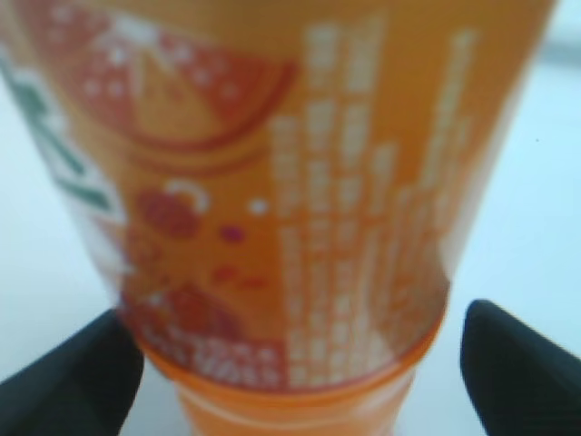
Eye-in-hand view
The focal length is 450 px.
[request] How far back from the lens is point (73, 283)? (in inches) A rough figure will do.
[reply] In camera coordinates, point (73, 283) has a depth of 8 in.
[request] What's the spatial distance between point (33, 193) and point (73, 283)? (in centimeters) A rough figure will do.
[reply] Going straight from point (33, 193) to point (73, 283) covers 7 cm.
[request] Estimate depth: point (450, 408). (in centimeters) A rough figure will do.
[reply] Measured from the camera, point (450, 408) is 16 cm away.
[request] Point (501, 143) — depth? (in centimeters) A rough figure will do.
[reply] The distance from the camera to point (501, 143) is 26 cm.
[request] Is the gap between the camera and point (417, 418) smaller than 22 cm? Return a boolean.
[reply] true
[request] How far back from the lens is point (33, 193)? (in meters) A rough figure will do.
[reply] From where the picture was taken, point (33, 193) is about 0.24 m away.
